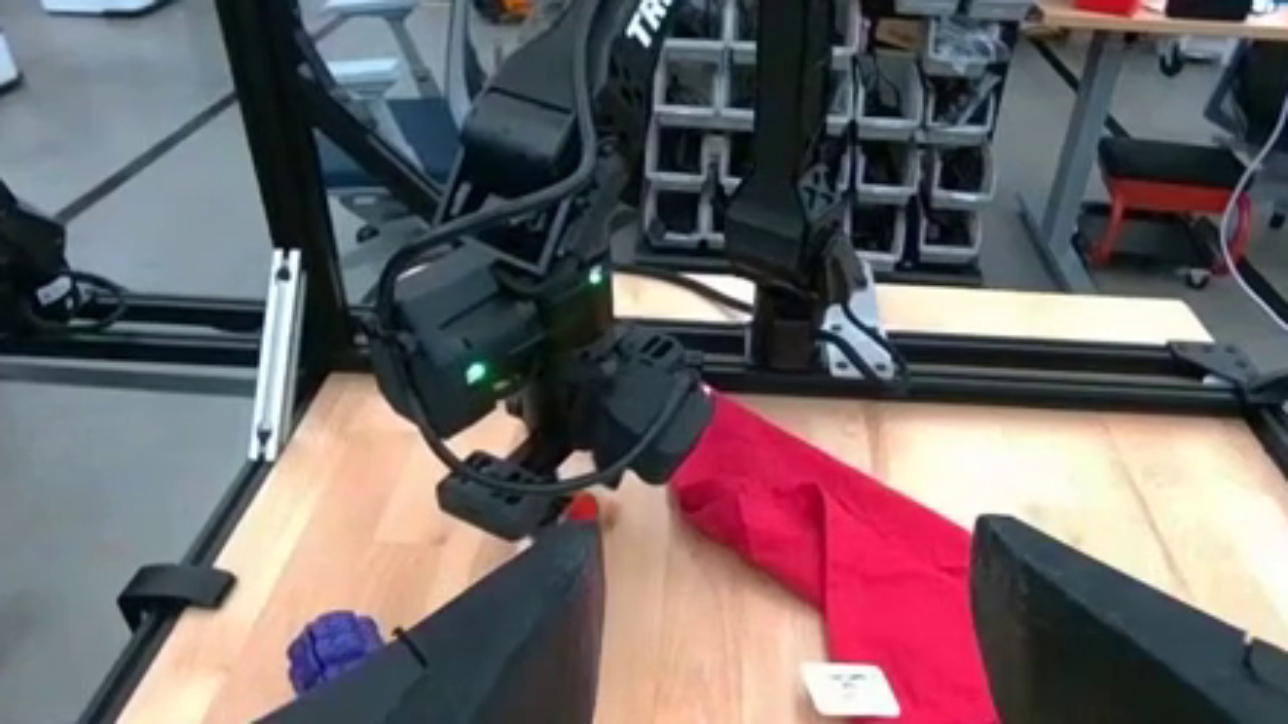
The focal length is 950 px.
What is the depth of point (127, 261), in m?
2.51
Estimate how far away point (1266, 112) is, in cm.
250.3
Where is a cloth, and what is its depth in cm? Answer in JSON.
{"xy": [854, 547], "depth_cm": 58.0}
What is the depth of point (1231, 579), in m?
0.59
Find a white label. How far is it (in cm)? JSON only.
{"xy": [848, 687], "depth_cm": 50.4}
